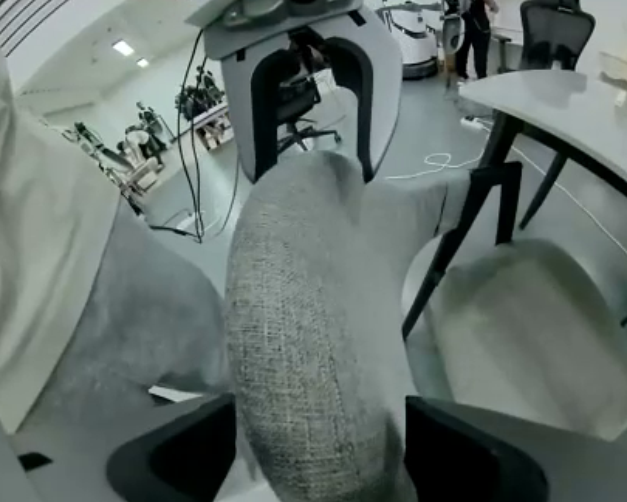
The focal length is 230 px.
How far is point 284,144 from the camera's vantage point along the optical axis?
2.014 m

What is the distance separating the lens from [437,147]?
160.0 cm

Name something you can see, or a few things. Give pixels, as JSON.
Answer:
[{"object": "pale seat", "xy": [533, 335]}]

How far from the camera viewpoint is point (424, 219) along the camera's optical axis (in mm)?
332

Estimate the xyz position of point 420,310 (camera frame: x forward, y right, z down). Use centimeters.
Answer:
(64.5, 32.0, 17.3)

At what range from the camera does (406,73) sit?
2.886m

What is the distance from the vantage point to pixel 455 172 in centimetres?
34.0

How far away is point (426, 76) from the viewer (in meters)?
2.940

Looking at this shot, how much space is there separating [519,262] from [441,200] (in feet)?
0.821

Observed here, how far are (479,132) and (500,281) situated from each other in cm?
188.1

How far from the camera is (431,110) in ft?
6.832

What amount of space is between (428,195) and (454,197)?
72mm

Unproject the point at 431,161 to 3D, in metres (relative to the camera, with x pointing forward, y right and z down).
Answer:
(1.504, 0.808, -0.636)

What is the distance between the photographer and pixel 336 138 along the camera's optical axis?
2061 mm
